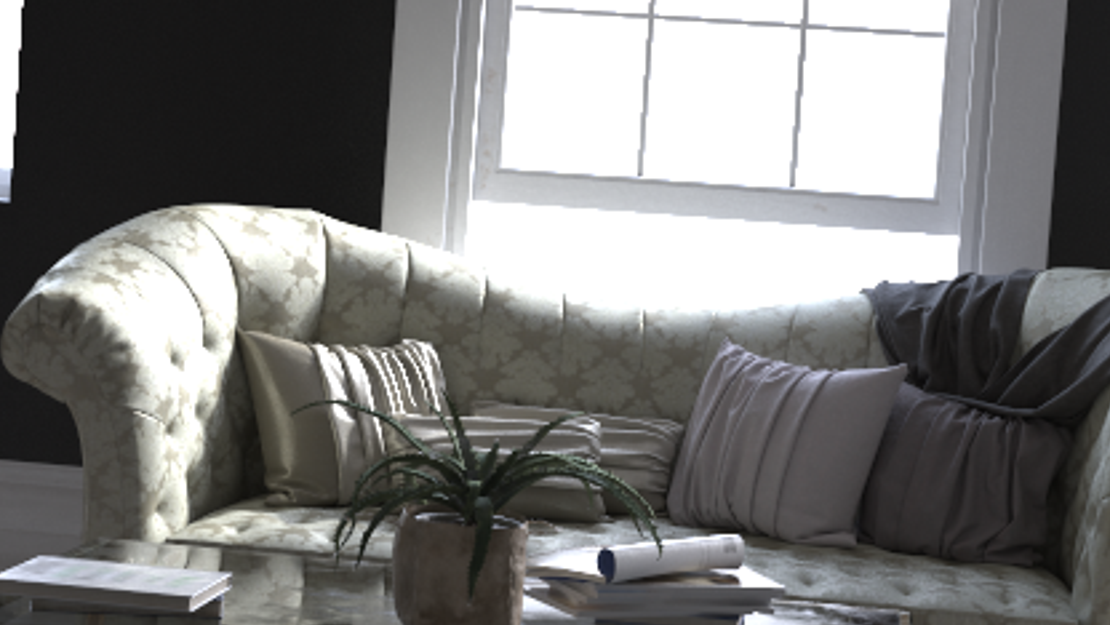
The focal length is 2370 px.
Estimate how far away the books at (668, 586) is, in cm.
382.6
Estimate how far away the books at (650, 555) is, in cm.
382.3
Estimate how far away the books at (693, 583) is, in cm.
382.3
